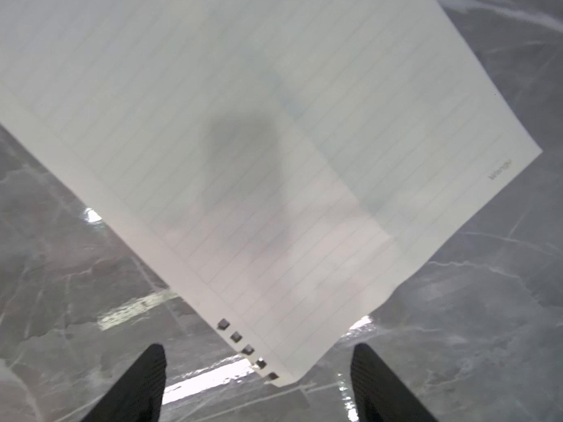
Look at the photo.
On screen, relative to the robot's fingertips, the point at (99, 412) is lower.
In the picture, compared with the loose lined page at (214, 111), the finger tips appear lower.
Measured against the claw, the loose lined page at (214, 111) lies left.
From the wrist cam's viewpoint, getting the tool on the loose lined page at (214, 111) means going up.
